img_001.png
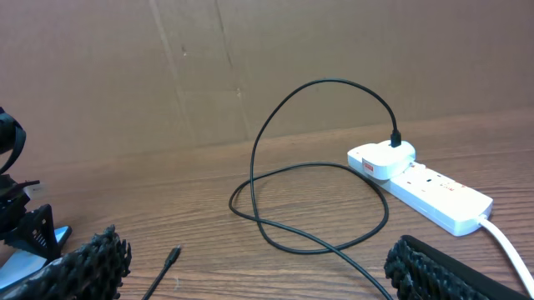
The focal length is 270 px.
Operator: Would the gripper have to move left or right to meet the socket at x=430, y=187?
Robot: right
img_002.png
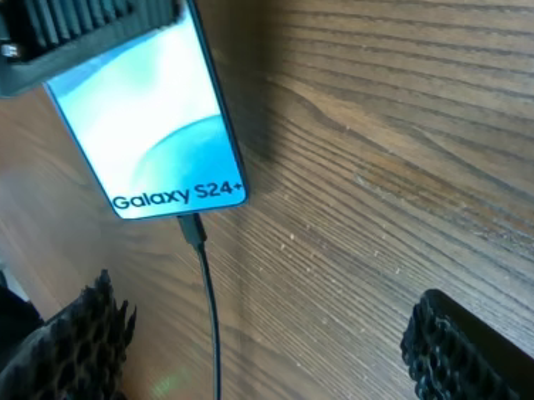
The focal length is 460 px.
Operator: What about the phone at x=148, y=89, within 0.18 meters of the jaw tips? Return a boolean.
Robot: true
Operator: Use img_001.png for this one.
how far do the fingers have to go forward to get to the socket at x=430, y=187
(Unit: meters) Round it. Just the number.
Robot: 0.22
